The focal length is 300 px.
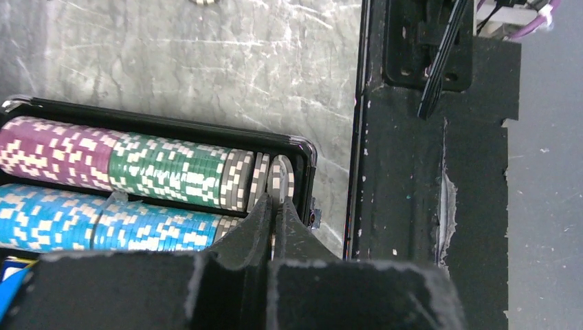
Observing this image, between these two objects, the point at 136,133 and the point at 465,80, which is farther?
the point at 465,80

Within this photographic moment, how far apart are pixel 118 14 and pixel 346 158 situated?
21.5 cm

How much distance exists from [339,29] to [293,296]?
248 millimetres

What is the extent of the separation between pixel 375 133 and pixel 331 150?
0.04 m

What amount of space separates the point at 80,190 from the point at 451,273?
10.55 inches

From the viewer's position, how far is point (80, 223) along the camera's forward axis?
17.0 centimetres

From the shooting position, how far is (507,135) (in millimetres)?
232

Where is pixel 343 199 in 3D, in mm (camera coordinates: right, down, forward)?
(40, 24, 226)

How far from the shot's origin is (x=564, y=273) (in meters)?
0.22

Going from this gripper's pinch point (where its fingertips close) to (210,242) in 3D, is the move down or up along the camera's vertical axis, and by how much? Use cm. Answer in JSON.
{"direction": "down", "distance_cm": 2.6}

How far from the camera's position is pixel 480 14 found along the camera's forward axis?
0.24 m

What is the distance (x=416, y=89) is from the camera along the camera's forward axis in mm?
236

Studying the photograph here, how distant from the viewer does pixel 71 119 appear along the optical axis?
0.19 meters

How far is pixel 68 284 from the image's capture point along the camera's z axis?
32 millimetres

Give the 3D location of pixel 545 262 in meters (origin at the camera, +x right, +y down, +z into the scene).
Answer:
(0.193, 0.073, 0.222)

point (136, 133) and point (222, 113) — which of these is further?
point (222, 113)

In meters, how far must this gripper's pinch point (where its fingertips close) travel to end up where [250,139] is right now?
0.06

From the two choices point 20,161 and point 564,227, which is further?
point 564,227

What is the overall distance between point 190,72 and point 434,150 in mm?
201

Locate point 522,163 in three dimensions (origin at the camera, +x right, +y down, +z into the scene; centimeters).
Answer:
(18.2, -0.3, 23.0)

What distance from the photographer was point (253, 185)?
17.8cm

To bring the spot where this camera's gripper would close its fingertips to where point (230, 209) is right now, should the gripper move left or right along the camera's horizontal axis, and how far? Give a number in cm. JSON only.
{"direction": "left", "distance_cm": 3.2}

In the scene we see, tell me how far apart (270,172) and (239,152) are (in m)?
0.02

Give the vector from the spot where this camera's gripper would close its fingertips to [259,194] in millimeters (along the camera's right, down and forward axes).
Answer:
(-13, -1, 29)

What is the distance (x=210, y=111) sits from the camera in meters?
0.23
